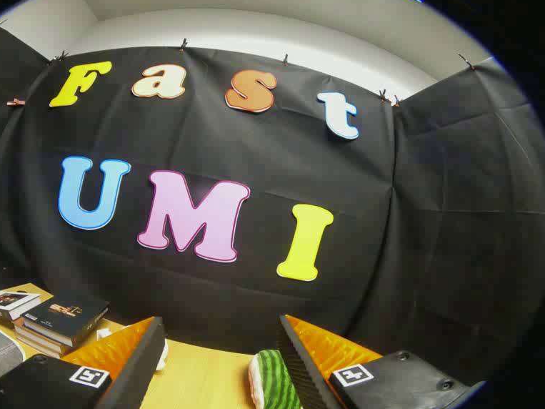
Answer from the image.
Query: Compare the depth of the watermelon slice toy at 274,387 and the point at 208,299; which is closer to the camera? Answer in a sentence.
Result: From the camera's viewpoint, the closer of the watermelon slice toy at 274,387 and the point at 208,299 is the watermelon slice toy at 274,387.
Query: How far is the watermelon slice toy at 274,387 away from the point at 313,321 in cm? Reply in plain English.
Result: Straight-line distance, the watermelon slice toy at 274,387 to the point at 313,321: 56.7cm.
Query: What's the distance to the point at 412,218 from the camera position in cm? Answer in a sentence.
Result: The point at 412,218 is at a depth of 90.6cm.
